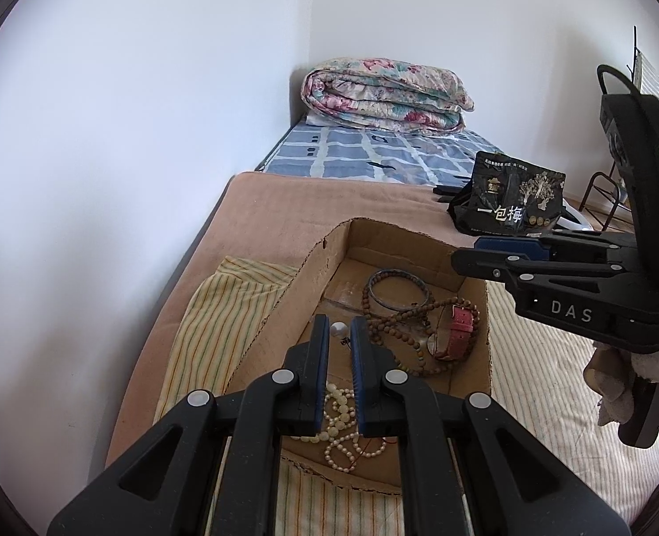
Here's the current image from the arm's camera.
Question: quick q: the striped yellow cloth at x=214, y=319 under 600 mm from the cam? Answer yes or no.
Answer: yes

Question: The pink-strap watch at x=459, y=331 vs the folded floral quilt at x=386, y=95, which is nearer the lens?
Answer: the pink-strap watch

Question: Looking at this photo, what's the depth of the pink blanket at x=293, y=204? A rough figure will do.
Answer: roughly 47 cm

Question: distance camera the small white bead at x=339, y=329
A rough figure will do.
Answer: roughly 27 cm

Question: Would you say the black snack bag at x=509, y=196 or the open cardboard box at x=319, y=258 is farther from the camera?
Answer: the black snack bag

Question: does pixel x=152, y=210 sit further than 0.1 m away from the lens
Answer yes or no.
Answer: yes

